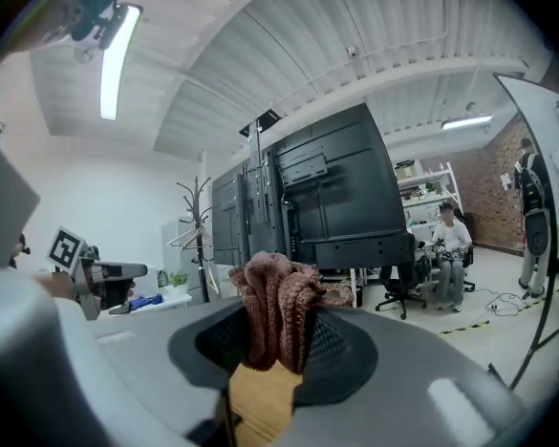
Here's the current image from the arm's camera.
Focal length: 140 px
Would you say the point at <240, 223> is behind the point at <364, 195>, depth-wise, from the camera's view? -> Yes
Can you measure the point at <234, 162> to the point at <152, 252> in m? A rough figure will do. -> 2.1
Work out how far the point at <243, 171> is from the camera's viewpoint. Give it in m. A rough figure will do. -> 0.9
Find the depth of the point at <164, 183>. Give it in m. A rough figure will do. -> 1.8
Estimate depth: the point at <401, 280>. Give it in m. A rough figure will do. -> 1.2
Tell me the distance between the camera and the point at <234, 162>. Give it in m. A rough figure will do. -> 2.6
